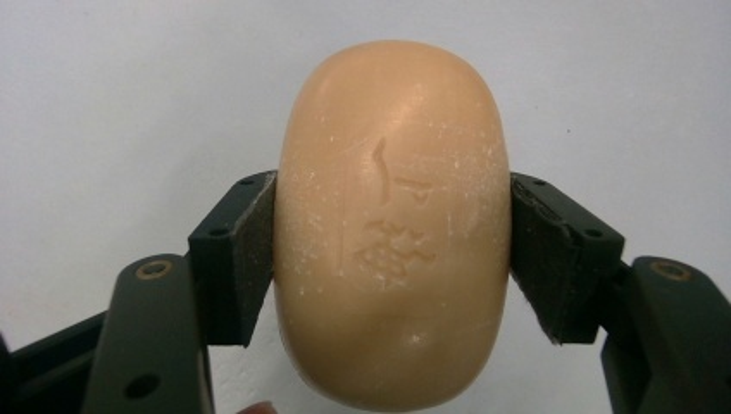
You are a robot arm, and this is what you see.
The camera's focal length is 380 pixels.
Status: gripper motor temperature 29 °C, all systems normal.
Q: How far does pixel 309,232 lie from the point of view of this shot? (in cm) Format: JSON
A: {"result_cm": 7.8}
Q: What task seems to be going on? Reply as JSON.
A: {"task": "gripping a tan, soap-like bar"}
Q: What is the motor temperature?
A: The gripper motor temperature is 29 °C.
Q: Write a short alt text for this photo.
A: A dark two-jaw gripper holds a rounded, tan bar with engraved marks above a pale surface.
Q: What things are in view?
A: A tan, soap-like bar with engraved marks, two dark gripper jaws and a pale, plain surface are in view.
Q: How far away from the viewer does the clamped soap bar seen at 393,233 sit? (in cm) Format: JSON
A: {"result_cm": 7.6}
